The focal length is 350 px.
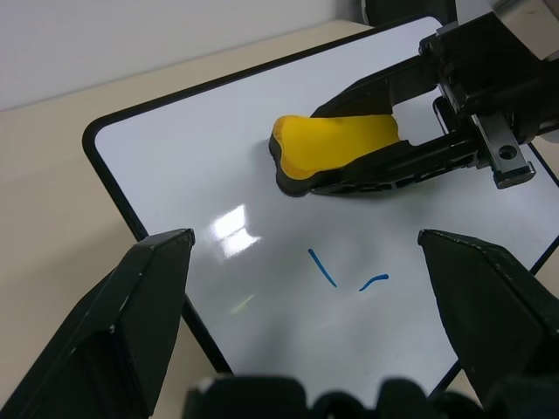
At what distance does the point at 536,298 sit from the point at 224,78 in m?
0.17

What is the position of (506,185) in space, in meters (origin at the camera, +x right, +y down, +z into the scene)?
(0.089, -0.010, 0.135)

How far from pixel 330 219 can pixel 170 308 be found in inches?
4.56

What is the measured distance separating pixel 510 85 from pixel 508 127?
0.052 ft

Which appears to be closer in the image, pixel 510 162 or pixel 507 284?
pixel 507 284

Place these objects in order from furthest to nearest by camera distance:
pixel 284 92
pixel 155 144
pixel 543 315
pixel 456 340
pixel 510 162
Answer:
1. pixel 284 92
2. pixel 155 144
3. pixel 510 162
4. pixel 456 340
5. pixel 543 315

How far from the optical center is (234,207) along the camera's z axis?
168 mm

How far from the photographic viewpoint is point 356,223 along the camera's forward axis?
18.9cm

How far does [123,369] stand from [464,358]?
0.07 meters

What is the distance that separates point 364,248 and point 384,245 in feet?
0.04

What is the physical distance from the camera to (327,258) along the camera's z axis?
0.581 ft

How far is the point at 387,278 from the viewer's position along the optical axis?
0.19m

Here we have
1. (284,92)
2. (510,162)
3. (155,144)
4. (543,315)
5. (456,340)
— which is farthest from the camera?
(284,92)

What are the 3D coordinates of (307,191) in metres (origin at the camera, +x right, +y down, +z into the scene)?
(0.015, -0.010, 0.179)

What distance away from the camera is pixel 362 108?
0.17 metres

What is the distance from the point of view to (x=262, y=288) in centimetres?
16.1

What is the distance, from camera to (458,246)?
86mm

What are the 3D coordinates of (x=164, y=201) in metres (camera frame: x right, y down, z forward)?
(-0.052, -0.005, 0.156)

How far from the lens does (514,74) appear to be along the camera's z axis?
130mm

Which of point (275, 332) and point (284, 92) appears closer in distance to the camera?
point (275, 332)

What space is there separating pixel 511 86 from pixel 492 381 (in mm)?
113

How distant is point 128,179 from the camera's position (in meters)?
0.15

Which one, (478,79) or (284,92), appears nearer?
(478,79)
